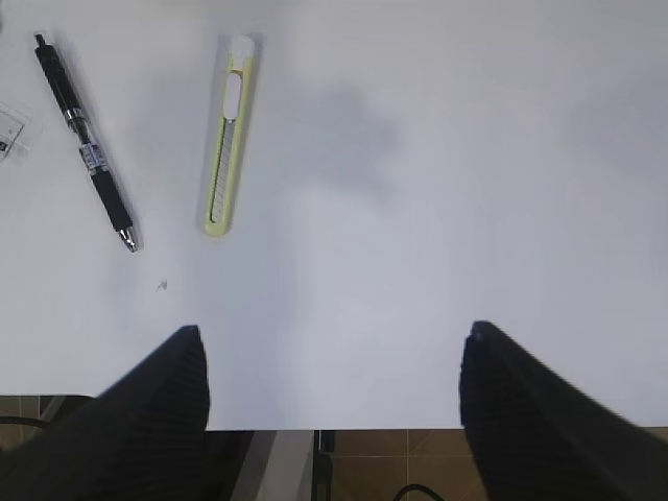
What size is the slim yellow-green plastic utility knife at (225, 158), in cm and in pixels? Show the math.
Actual size ≈ 12.7 cm
Edge pixels: (215, 236), (243, 36)
Size in pixels = sqrt((243 - 215)^2 + (236 - 36)^2) = 202 px
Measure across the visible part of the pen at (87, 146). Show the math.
Actual size ≈ 14.5 cm
Edge pixels: (38, 35), (134, 250)
Size in pixels = sqrt((134 - 38)^2 + (250 - 35)^2) = 235 px
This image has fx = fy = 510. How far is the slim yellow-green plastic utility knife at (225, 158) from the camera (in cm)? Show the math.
Distance from the camera = focal length * actual size / size in pixels = 510 * 12.7 / 202 = 32.1 cm
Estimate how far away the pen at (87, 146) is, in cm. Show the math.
Distance from the camera = focal length * actual size / size in pixels = 510 * 14.5 / 235 = 31.5 cm
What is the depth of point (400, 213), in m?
0.333
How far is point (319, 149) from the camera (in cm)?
33.2
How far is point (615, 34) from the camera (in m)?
0.327
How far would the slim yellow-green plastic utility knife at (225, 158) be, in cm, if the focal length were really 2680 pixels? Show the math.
Distance from the camera = focal length * actual size / size in pixels = 2680 * 12.7 / 202 = 168.5 cm
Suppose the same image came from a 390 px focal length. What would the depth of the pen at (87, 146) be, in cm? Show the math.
Distance from the camera = focal length * actual size / size in pixels = 390 * 14.5 / 235 = 24.1 cm
